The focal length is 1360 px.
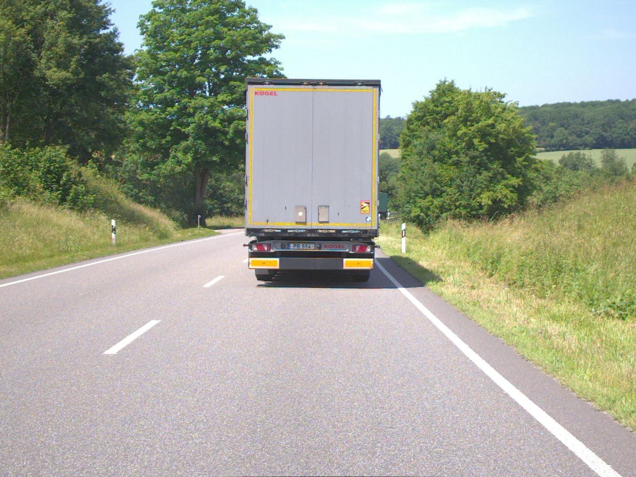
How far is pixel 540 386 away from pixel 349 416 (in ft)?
7.93

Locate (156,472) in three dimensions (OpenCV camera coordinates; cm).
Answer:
(-93, 134, 783)

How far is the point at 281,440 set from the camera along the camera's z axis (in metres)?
9.02

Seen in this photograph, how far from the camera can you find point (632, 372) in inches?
473

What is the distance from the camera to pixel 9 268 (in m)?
29.3

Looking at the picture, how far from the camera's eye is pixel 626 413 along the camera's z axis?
9.93 m

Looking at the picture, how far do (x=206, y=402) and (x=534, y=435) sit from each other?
9.29ft

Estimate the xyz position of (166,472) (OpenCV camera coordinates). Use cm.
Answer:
(-87, 134, 785)

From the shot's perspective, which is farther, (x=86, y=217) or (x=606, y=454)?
(x=86, y=217)

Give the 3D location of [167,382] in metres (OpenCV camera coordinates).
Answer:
(-1.31, 1.24, 11.87)

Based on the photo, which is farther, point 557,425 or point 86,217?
point 86,217

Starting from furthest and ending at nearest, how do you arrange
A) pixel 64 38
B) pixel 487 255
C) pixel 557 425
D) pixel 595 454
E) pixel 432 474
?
pixel 64 38 > pixel 487 255 > pixel 557 425 > pixel 595 454 > pixel 432 474

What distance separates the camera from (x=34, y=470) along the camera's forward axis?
7.88 metres

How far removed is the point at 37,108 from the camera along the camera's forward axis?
65965 mm

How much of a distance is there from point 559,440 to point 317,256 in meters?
17.5

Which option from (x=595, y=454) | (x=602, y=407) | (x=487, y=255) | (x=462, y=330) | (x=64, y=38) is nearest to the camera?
(x=595, y=454)

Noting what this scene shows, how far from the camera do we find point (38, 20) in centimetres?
6582

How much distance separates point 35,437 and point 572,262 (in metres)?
17.4

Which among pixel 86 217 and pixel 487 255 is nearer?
pixel 487 255

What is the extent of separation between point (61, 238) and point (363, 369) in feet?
102

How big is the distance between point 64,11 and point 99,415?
192ft

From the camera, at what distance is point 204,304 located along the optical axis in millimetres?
21390

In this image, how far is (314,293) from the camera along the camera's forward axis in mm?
24080
